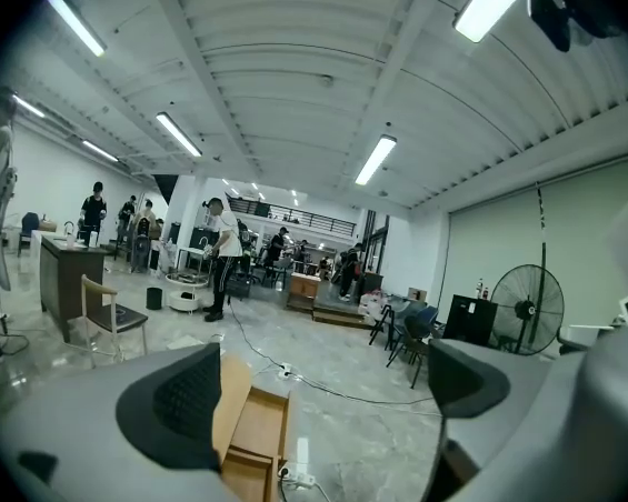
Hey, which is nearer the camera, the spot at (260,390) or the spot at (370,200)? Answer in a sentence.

The spot at (260,390) and the spot at (370,200) differ in depth, and the closer of them is the spot at (260,390).

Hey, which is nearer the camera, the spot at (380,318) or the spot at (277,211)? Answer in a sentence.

The spot at (380,318) and the spot at (277,211) differ in depth, and the closer of them is the spot at (380,318).

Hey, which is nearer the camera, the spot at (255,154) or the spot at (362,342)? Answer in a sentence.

The spot at (255,154) and the spot at (362,342) differ in depth, and the closer of them is the spot at (362,342).

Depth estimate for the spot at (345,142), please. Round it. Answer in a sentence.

The range from the camera to the spot at (345,142) is 2.2 m.

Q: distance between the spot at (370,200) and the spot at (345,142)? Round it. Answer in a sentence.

Between the spot at (370,200) and the spot at (345,142), the distance is 1.8 m.

